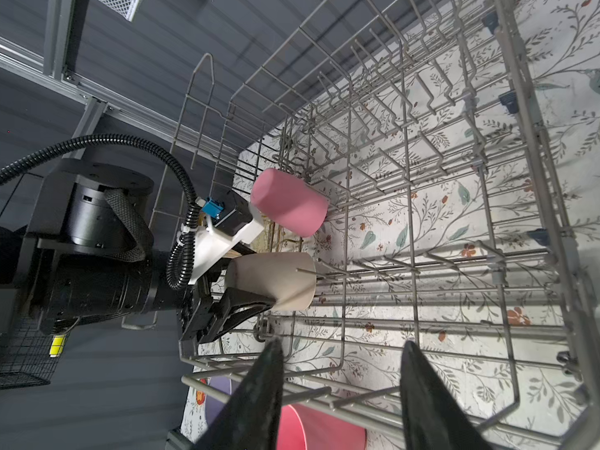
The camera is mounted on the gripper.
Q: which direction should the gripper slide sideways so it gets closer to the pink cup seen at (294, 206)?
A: Left.
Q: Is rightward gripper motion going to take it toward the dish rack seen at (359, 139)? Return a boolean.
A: True
